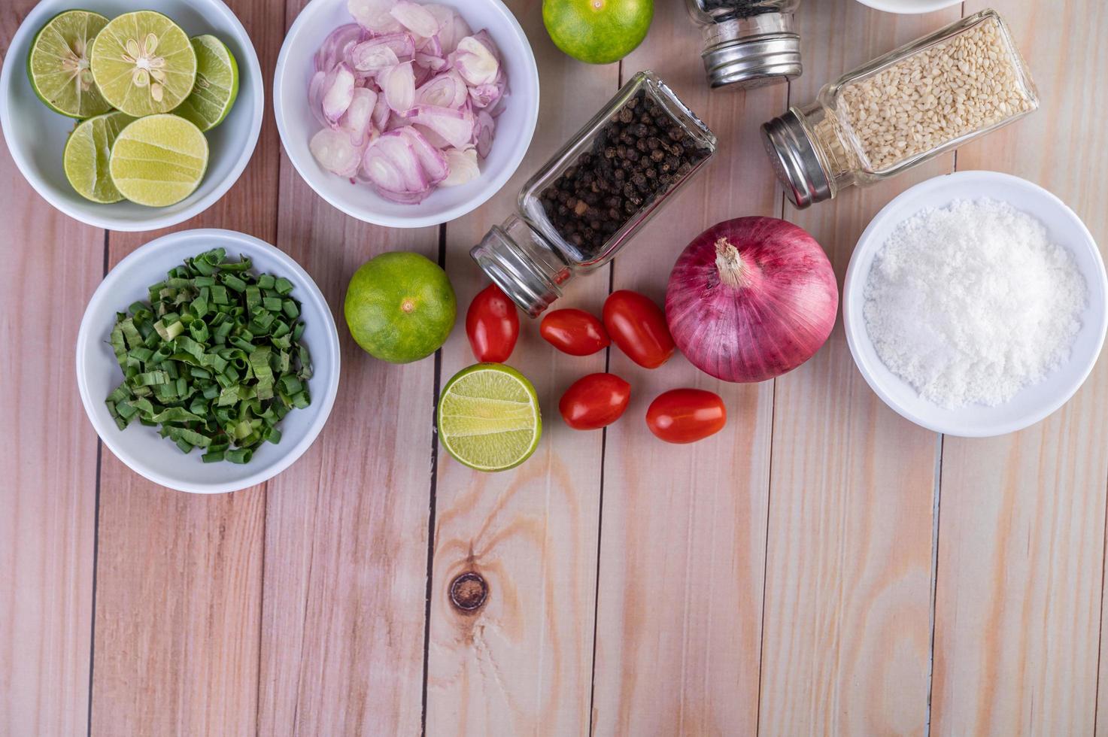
camera to the jar of black peppercorns at column 596, row 192 distance pls
Answer in centimeters. About 36.5 centimetres.
If I'm looking through this camera, how far away is the chopped green onion at column 212, row 357? Answer in centimeters. About 36.7 centimetres.
Is the white ceramic bowl at column 147, row 439 at less than 20 centimetres from the camera? Yes or no? No.
At what distance from the camera does the red onion at column 750, row 299 appear? Answer in centimeters. About 35.3 centimetres.
The bowl of chopped green onion at column 207, row 362 — depth? Answer in centimeters. About 36.8 centimetres.
Am I right that pixel column 299, row 517 is closer to the camera than pixel column 113, row 86, or not? Yes or no? No.
